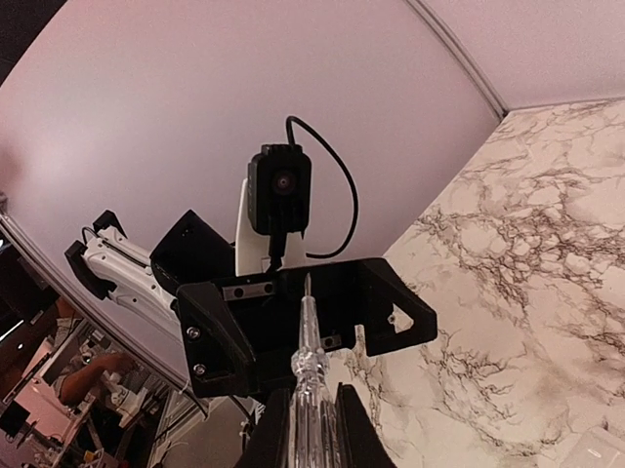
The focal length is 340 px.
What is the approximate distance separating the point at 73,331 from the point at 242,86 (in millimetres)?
833

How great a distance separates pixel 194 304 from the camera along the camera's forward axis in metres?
0.160

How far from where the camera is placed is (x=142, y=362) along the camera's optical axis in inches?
27.20

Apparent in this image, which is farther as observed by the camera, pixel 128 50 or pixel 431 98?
pixel 431 98

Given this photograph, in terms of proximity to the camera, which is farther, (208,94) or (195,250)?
(208,94)

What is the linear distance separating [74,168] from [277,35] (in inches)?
20.38

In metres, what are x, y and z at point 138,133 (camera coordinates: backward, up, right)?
(-0.614, 0.203, -0.342)

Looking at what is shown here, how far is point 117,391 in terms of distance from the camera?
1.120 meters

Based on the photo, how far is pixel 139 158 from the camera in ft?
2.049

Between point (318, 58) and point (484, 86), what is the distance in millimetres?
411

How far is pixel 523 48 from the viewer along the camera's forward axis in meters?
0.502

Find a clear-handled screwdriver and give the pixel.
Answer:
(304, 381)

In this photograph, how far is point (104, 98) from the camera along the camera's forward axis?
0.586 metres

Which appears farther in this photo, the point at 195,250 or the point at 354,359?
the point at 354,359

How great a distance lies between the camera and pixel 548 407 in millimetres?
211

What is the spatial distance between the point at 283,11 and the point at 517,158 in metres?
0.550

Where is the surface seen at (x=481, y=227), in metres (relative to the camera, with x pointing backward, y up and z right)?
(-0.473, 0.006, 0.274)

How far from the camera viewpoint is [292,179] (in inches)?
7.92
